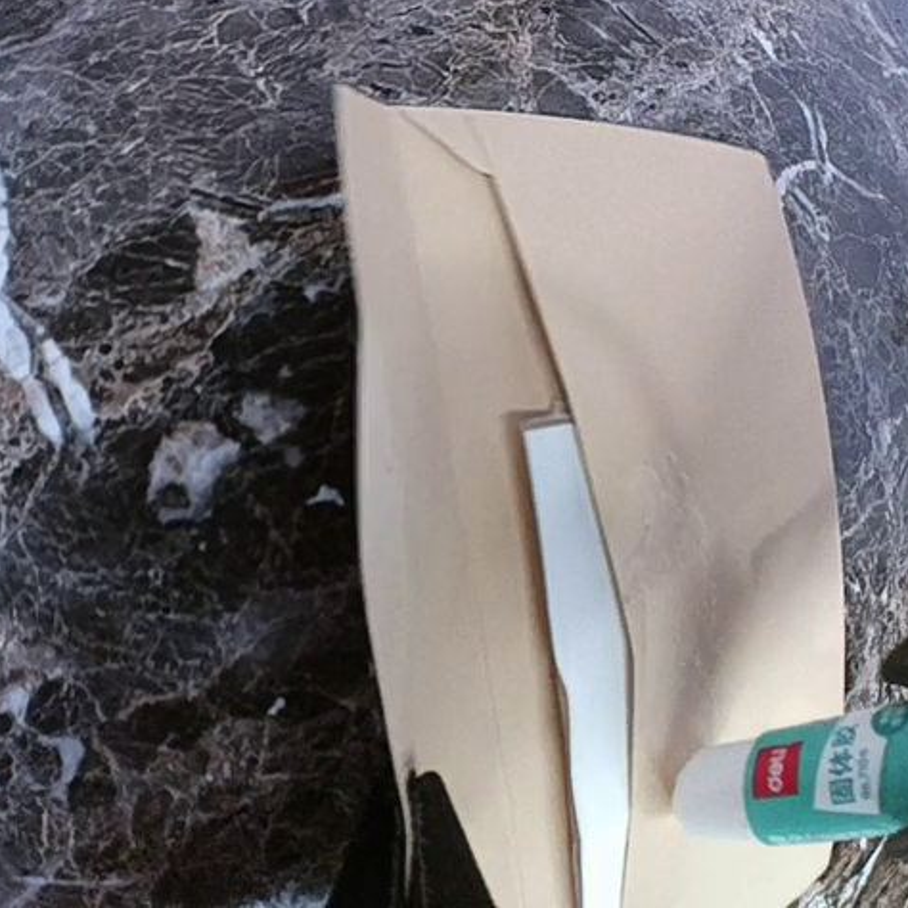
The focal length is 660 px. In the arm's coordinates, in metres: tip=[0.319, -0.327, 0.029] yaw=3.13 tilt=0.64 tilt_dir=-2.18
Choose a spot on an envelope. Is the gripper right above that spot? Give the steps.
Envelope: pixel (594, 274)
Where the gripper would land: (377, 769)
Gap right in the picture ~ 0.047 m
Gap up in the picture ~ 0.093 m
Picture right, in the arm's axes = (cos(yaw), sin(yaw)) = (cos(3.13), sin(3.13)) = (-1.000, 0.012)
Picture up, in the arm's axes = (-sin(yaw), cos(yaw)) = (-0.012, -1.000)
Move = gap right * picture right + gap up * picture up = 0.047 * (-1.000, 0.012) + 0.093 * (-0.012, -1.000) = (-0.048, -0.092) m
Goal = tip + move = (0.319, -0.327) + (-0.048, -0.092) = (0.271, -0.419) m
Length of the move = sqrt((-0.048)**2 + (-0.092)**2) = 0.104 m
Lined up (within 0.02 m)? 0.104 >= 0.02, so no
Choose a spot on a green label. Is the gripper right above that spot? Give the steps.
Green label: pixel (897, 765)
Where the gripper would land: (377, 769)
Gap right in the picture ~ 0.060 m
Gap up in the picture ~ 0.004 m
Picture right, in the arm's axes = (cos(yaw), sin(yaw)) = (cos(3.13), sin(3.13)) = (-1.000, 0.012)
Picture up, in the arm's axes = (-sin(yaw), cos(yaw)) = (-0.012, -1.000)
Move = gap right * picture right + gap up * picture up = 0.060 * (-1.000, 0.012) + 0.004 * (-0.012, -1.000) = (-0.060, -0.003) m
Goal = tip + move = (0.319, -0.327) + (-0.060, -0.003) = (0.259, -0.330) m
Length of the move = sqrt((-0.060)**2 + (-0.003)**2) = 0.060 m
Lined up (within 0.02 m)? 0.060 >= 0.02, so no
